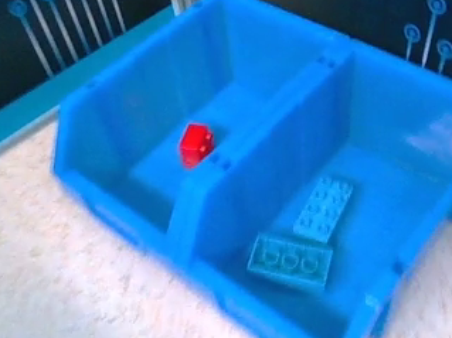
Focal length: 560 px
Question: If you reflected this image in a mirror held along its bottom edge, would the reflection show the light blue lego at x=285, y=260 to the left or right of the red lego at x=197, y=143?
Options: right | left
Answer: right

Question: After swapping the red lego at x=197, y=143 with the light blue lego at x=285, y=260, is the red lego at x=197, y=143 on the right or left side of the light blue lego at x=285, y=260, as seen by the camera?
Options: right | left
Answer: right

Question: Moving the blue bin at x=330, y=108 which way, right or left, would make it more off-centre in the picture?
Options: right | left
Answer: right

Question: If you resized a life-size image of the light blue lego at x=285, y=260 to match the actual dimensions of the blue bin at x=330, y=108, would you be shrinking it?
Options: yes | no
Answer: no

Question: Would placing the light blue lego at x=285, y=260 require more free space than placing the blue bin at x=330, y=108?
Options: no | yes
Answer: no

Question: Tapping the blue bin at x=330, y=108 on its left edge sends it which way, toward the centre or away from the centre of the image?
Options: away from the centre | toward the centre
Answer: away from the centre

